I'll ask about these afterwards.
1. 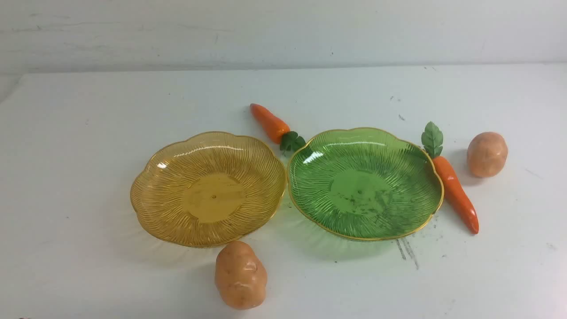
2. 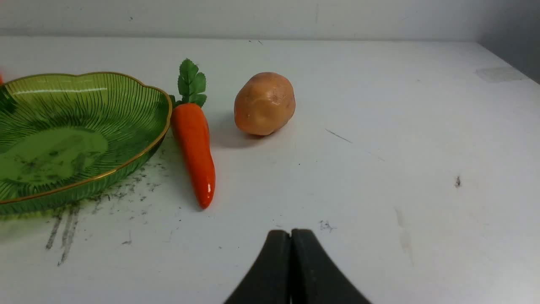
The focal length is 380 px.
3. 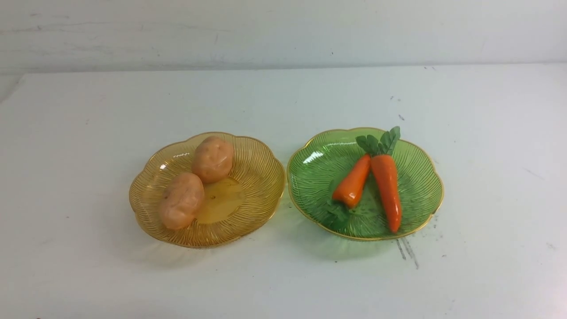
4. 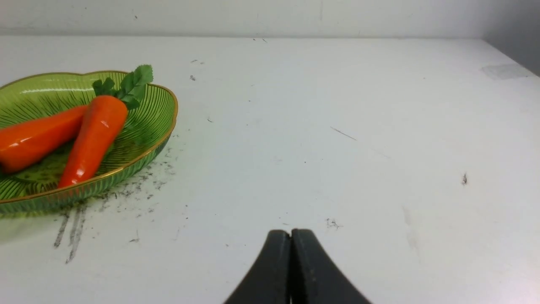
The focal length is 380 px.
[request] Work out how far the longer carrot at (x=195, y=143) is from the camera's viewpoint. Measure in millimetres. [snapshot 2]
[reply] Approximately 382mm.
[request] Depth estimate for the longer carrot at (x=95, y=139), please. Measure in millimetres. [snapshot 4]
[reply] Approximately 368mm.
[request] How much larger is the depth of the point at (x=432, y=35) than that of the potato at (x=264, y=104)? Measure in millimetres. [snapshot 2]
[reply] Approximately 333mm.
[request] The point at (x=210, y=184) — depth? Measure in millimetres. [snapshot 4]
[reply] Approximately 371mm.
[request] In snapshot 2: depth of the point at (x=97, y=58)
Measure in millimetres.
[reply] Approximately 626mm.
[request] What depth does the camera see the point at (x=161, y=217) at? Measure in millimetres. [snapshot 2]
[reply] Approximately 334mm.
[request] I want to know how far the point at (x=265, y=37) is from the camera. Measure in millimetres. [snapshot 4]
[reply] Approximately 730mm.
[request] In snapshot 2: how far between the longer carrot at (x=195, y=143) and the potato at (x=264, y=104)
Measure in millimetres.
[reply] Approximately 86mm.
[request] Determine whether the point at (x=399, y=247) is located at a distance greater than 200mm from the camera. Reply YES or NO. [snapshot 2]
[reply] YES.
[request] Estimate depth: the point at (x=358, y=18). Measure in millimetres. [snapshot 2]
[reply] Approximately 715mm.
